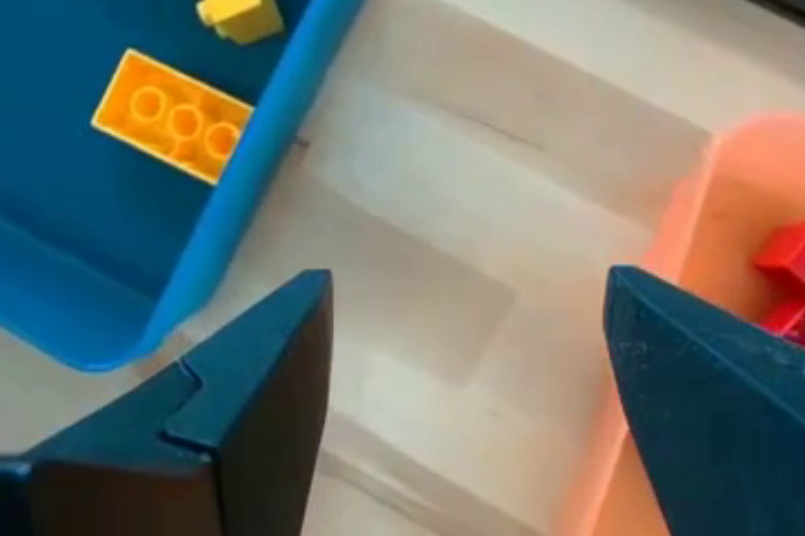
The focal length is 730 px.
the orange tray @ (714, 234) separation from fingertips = 18.9 centimetres
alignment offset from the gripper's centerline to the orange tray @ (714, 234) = 9.9 centimetres to the right, then 5.5 centimetres down
